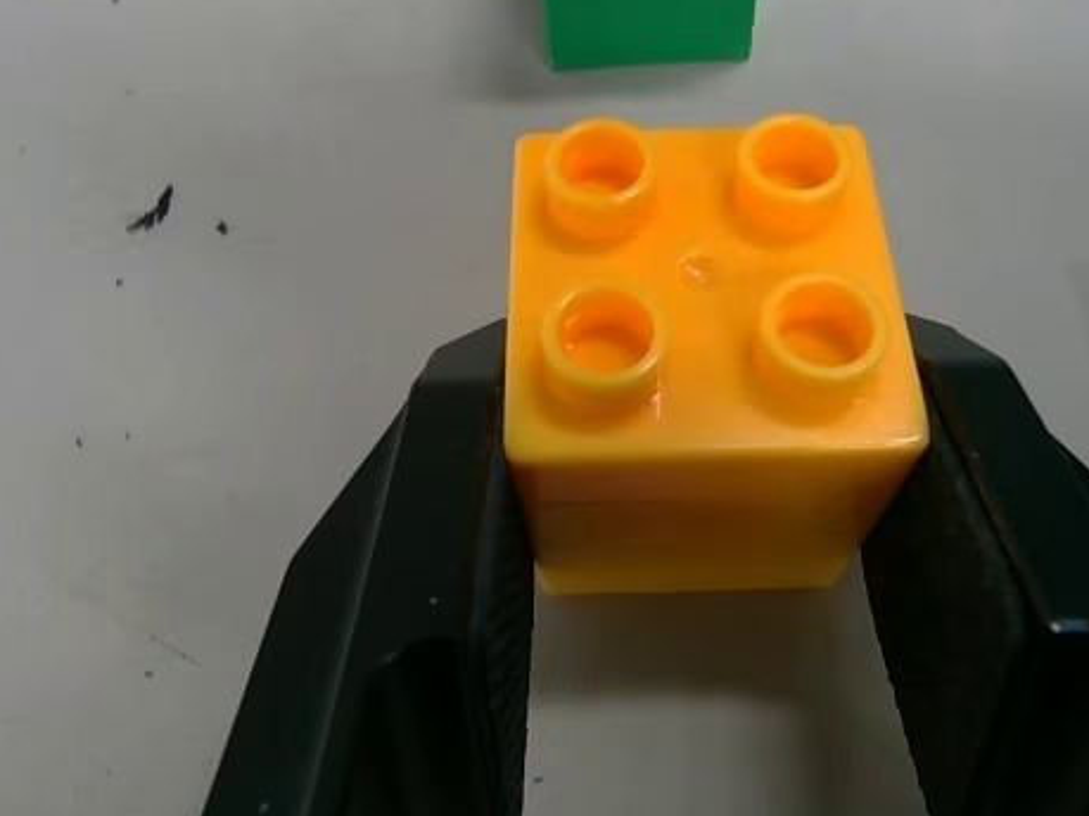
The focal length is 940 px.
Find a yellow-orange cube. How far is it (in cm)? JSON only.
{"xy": [720, 416], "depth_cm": 7.3}
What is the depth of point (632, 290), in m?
0.074
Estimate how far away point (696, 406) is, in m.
0.073
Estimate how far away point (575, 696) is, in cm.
8.8
